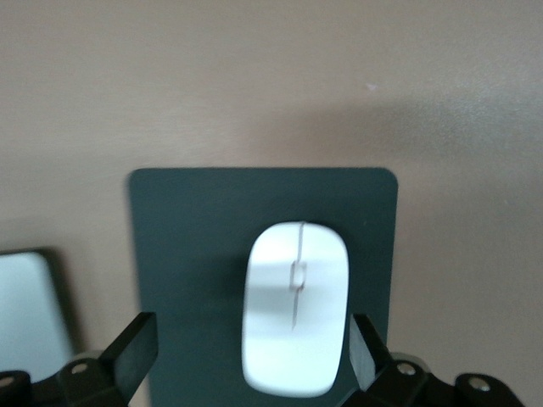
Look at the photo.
Give me the depth of point (501, 94). (Unit: centimeters) Digits only. -> 17.8
Say the depth of the white mouse at (296, 305). (Unit: centimeters) Digits only. -> 18.7
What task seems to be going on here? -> Probably picking up or placing a computer mouse
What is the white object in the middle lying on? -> It is lying on a dark, rounded-corner pad on a light brown surface.
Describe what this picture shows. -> Two black gripper fingers reach in from the bottom toward a white computer mouse on a dark pad, with part of a pale, rounded object at the left edge of a light brown surface.
